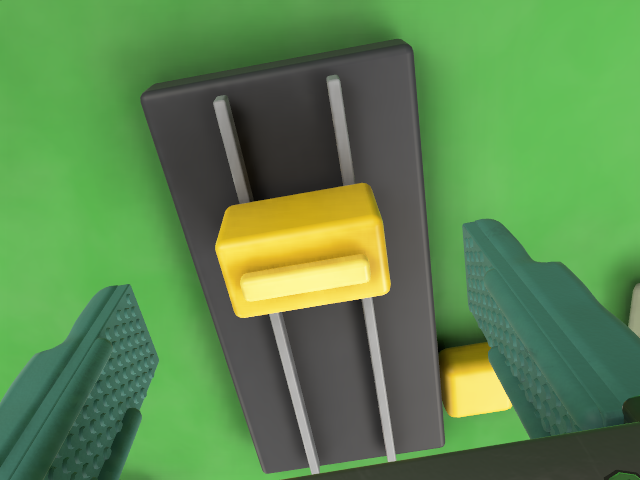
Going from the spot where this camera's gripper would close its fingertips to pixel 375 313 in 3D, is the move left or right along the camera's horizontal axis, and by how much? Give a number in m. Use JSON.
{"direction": "right", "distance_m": 0.027}

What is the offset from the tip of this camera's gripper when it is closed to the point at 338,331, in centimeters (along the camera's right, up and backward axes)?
(1.3, -2.1, -6.1)

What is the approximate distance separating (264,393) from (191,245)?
7.7 centimetres

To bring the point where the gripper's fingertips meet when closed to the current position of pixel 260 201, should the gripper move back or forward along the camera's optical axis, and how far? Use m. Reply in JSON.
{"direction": "forward", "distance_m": 0.020}

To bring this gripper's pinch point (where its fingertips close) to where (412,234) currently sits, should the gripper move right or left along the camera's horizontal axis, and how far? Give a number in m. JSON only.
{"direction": "right", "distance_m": 0.039}

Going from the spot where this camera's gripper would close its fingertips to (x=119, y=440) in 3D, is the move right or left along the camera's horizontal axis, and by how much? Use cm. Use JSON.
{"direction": "left", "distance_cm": 4.3}

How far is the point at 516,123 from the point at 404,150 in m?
0.049

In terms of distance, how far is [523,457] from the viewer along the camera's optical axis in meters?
0.061

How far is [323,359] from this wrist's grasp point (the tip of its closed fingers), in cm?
7.6

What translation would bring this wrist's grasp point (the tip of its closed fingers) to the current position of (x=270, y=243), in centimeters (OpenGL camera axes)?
(-0.9, 1.5, 0.2)

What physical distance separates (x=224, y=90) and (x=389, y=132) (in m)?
0.056

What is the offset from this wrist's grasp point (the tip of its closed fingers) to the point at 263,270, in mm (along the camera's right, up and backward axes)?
(-12, 7, 0)

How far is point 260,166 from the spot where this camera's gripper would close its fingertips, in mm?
51

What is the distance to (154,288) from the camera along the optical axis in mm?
221

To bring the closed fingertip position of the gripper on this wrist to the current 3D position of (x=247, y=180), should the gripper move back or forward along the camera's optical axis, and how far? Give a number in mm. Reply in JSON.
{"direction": "forward", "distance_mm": 24}

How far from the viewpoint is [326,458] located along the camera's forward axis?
24.8 cm

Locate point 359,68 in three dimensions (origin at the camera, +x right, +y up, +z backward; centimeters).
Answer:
(1.3, 5.4, -16.5)

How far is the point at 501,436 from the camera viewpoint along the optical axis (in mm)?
272

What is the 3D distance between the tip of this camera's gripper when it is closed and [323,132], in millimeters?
57

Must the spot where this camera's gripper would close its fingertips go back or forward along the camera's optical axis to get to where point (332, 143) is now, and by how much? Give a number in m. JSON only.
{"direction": "forward", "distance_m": 0.024}
